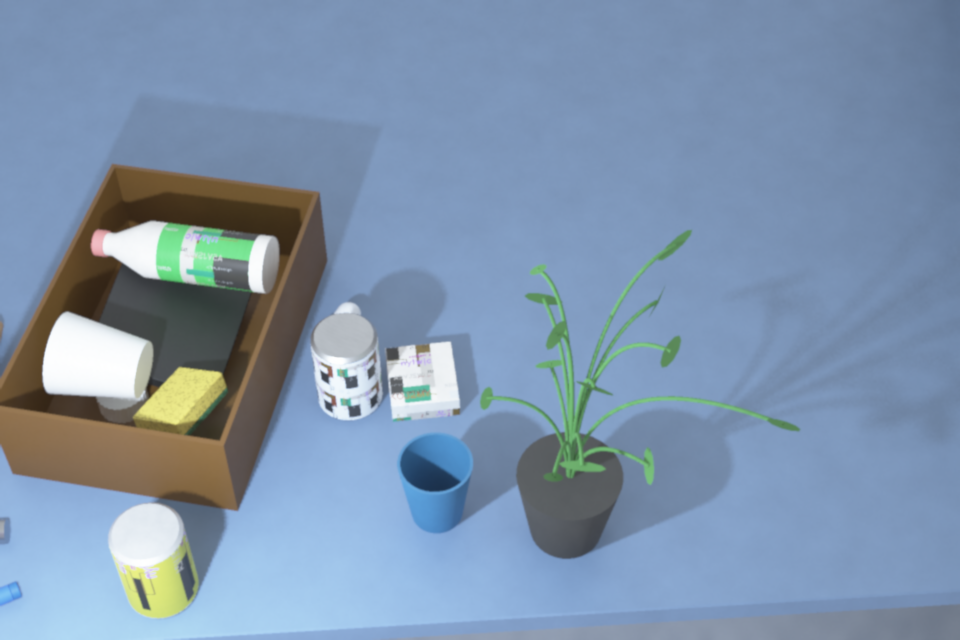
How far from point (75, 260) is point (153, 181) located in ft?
0.485

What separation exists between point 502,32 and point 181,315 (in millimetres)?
707

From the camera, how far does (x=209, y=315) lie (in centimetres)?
173.1

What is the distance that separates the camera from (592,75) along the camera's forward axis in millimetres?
2091

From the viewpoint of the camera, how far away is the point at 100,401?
167.7cm

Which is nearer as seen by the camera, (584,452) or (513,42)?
(584,452)

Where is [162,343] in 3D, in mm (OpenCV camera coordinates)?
(-364, 27, 1700)

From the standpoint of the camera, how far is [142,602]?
150.0 centimetres

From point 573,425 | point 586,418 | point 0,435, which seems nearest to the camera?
point 573,425

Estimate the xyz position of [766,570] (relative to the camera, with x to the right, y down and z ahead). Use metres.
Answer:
(0.302, 0.264, 1.563)

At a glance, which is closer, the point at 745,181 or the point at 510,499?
the point at 510,499

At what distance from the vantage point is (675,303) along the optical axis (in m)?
1.809

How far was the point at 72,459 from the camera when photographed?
159.8 centimetres

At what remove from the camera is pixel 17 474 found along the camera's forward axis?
1644mm

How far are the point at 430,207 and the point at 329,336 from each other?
0.346 m

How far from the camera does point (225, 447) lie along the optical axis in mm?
1530

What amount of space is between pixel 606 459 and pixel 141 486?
506 millimetres

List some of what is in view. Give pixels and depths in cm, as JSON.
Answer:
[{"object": "bottle", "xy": [194, 255], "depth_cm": 167.3}, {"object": "cup", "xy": [435, 473], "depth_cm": 160.6}]
